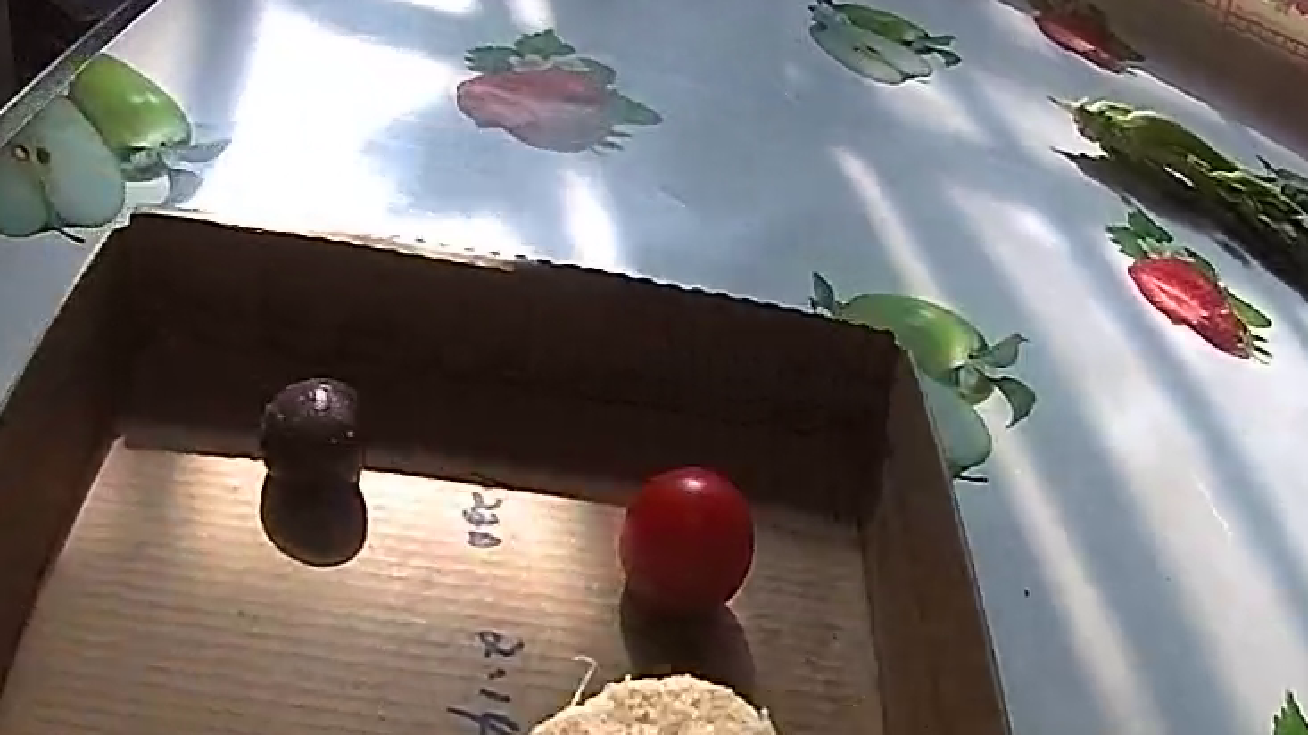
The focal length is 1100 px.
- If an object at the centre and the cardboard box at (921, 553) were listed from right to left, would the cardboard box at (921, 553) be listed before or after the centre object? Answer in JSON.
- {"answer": "before"}
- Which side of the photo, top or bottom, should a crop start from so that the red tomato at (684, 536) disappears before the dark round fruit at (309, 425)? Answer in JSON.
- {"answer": "bottom"}
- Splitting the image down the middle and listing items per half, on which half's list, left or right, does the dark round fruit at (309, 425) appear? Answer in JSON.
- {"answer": "left"}
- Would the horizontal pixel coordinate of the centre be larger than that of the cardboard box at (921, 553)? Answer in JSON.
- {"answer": "no"}
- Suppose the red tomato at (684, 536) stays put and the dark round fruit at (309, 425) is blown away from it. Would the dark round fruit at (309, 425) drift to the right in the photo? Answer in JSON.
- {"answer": "no"}
